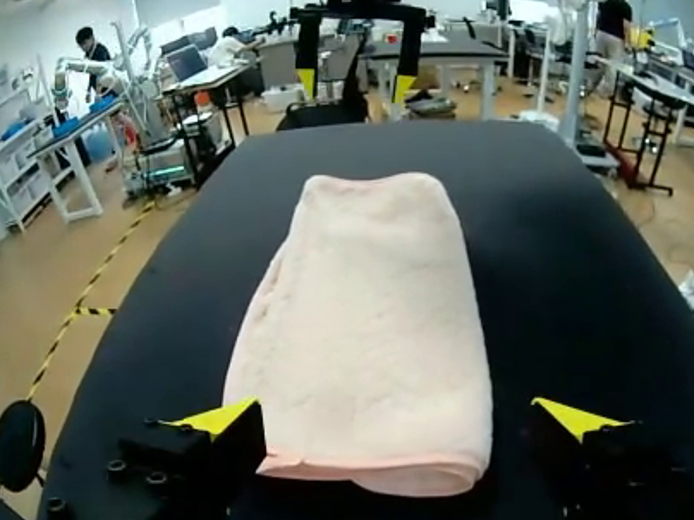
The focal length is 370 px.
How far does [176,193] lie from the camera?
2.204 meters

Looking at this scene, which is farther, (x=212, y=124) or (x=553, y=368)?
(x=212, y=124)

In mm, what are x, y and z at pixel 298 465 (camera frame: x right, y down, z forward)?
(-34, 130, 204)

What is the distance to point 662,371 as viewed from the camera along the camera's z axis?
0.225 m

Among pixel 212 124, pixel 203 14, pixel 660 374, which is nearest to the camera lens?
pixel 660 374

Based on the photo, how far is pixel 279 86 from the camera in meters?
3.235

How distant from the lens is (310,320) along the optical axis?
31.4cm

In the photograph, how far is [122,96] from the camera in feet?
6.781

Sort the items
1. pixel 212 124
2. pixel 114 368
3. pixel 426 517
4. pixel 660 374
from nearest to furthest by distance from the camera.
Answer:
pixel 426 517 → pixel 660 374 → pixel 114 368 → pixel 212 124

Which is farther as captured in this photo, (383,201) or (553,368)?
(383,201)

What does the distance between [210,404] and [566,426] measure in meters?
0.279

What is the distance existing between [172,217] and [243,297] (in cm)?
187.5

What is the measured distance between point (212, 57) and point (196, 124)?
4.226ft

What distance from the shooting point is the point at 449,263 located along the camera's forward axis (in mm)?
328

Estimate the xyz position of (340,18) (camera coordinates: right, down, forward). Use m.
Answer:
(-0.013, -0.238, 0.301)

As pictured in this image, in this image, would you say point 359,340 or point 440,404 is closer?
point 440,404

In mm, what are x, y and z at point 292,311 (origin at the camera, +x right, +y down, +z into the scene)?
(-50, 47, 329)

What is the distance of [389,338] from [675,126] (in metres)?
3.509

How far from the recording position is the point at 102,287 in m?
1.583

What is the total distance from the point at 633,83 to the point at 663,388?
2.051 meters

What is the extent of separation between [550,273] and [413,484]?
25.9 centimetres

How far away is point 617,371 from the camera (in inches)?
9.43

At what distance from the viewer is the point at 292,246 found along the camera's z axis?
38.6 cm
